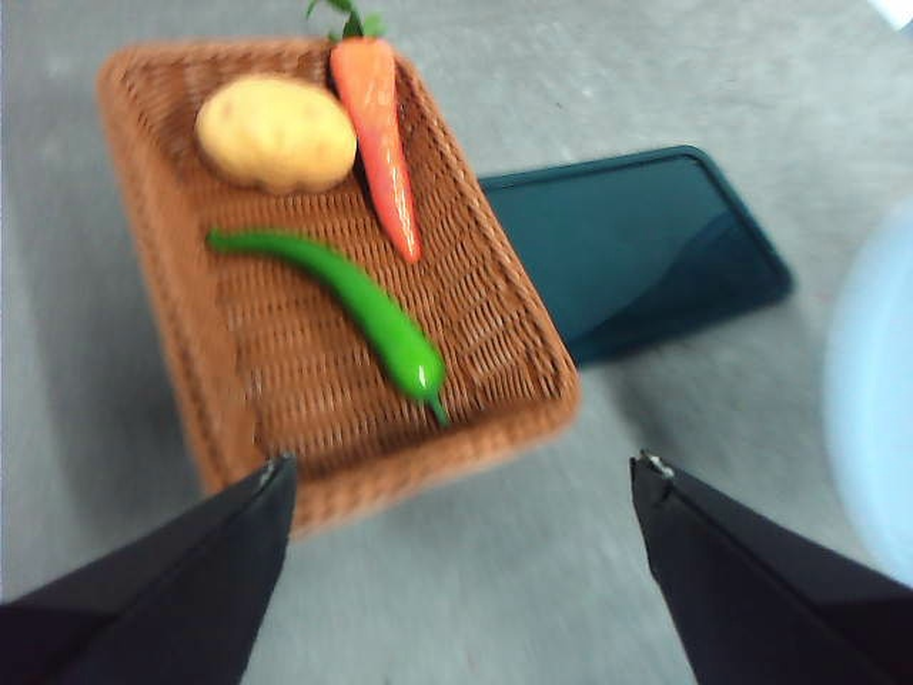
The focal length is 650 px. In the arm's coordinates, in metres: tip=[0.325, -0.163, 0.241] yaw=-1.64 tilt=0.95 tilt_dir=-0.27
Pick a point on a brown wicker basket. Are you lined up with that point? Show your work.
Brown wicker basket: at (159, 300)
Spot straight below the gripper: (348, 639)
Offset right in the picture ≈ -0.110 m
Offset up in the picture ≈ 0.134 m
Picture right, in the arm's axes = (cos(yaw), sin(yaw)) = (cos(-1.64), sin(-1.64)) = (-0.069, -0.998)
Picture up, in the arm's axes = (-sin(yaw), cos(yaw)) = (0.998, -0.069)
Move = offset right · picture right + offset up · picture up = -0.110 · (-0.069, -0.998) + 0.134 · (0.998, -0.069) = (0.141, 0.101) m
Target = tip + move = (0.325, -0.163) + (0.141, 0.101) = (0.466, -0.062) m
Distance to move = √(0.141² + 0.101²) = 0.173 m
Lined up (within 0.02 m)? 0.173 ≥ 0.02, so no
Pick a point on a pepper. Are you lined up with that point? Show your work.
Pepper: at (358, 303)
Spot straight below the gripper: (348, 639)
Offset right in the picture ≈ -0.016 m
Offset up in the picture ≈ 0.166 m
Picture right, in the arm's axes = (cos(yaw), sin(yaw)) = (cos(-1.64), sin(-1.64)) = (-0.069, -0.998)
Picture up, in the arm's axes = (-sin(yaw), cos(yaw)) = (0.998, -0.069)
Move = offset right · picture right + offset up · picture up = -0.016 · (-0.069, -0.998) + 0.166 · (0.998, -0.069) = (0.167, 0.005) m
Target = tip + move = (0.325, -0.163) + (0.167, 0.005) = (0.492, -0.158) m
Distance to move = √(0.167² + 0.005²) = 0.167 m
Lined up (within 0.02 m)? 0.167 ≥ 0.02, so no
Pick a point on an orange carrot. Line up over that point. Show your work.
Orange carrot: at (381, 120)
Spot straight below the gripper: (348, 639)
Offset right in the picture ≈ -0.014 m (measured in the arm's xy plane; from this camera angle, the point appears right of the landing spot)
Offset up in the picture ≈ 0.290 m
Picture right, in the arm's axes = (cos(yaw), sin(yaw)) = (cos(-1.64), sin(-1.64)) = (-0.069, -0.998)
Picture up, in the arm's axes = (-sin(yaw), cos(yaw)) = (0.998, -0.069)
Move = offset right · picture right + offset up · picture up = -0.014 · (-0.069, -0.998) + 0.290 · (0.998, -0.069) = (0.290, -0.006) m
Target = tip + move = (0.325, -0.163) + (0.290, -0.006) = (0.615, -0.169) m
Distance to move = √(0.290² + (-0.006)²) = 0.290 m
Lined up already (within 0.02 m)? 0.290 ≥ 0.02, so no
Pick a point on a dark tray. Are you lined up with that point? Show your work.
Dark tray: at (628, 250)
Spot straight below the gripper: (348, 639)
Offset right in the picture ≈ 0.185 m
Offset up in the picture ≈ 0.275 m
Picture right, in the arm's axes = (cos(yaw), sin(yaw)) = (cos(-1.64), sin(-1.64)) = (-0.069, -0.998)
Picture up, in the arm's axes = (-sin(yaw), cos(yaw)) = (0.998, -0.069)
Move = offset right · picture right + offset up · picture up = 0.185 · (-0.069, -0.998) + 0.275 · (0.998, -0.069) = (0.262, -0.204) m
Target = tip + move = (0.325, -0.163) + (0.262, -0.204) = (0.587, -0.367) m
Distance to move = √(0.262² + (-0.204)²) = 0.332 m
Lined up (within 0.02 m)? 0.332 ≥ 0.02, so no
